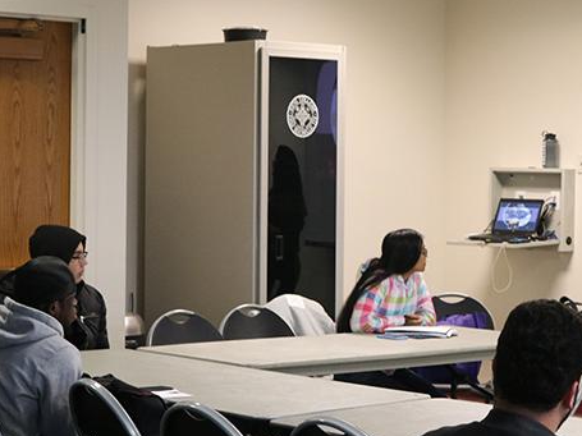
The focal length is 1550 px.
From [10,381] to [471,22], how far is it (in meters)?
5.85

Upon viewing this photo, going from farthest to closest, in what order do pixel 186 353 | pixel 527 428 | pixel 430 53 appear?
1. pixel 430 53
2. pixel 186 353
3. pixel 527 428

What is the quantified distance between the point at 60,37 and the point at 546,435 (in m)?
4.86

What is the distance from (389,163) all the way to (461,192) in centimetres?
56

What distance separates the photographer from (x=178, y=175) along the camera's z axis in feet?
28.1

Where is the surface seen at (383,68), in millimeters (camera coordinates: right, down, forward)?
(583, -949, 9788)

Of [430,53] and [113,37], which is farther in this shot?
[430,53]

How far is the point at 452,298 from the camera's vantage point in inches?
320

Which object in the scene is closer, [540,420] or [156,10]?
[540,420]

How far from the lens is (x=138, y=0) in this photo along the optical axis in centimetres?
864

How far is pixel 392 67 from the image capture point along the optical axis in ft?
32.3

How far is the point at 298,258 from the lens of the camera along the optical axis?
27.6 ft

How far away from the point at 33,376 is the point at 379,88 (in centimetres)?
533

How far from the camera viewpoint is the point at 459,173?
10.1 m

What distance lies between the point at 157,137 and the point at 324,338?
2.23 meters

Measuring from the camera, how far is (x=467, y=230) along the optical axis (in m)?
10.0

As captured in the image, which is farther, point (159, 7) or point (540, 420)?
point (159, 7)

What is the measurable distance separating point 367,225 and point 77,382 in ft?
17.8

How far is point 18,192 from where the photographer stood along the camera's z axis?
7.12 meters

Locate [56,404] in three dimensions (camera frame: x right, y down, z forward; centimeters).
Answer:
(-71, 57, 478)

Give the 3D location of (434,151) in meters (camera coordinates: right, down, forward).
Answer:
(0.94, -0.44, 10.13)

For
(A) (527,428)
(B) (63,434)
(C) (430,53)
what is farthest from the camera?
(C) (430,53)

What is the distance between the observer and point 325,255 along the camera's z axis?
8.52 m
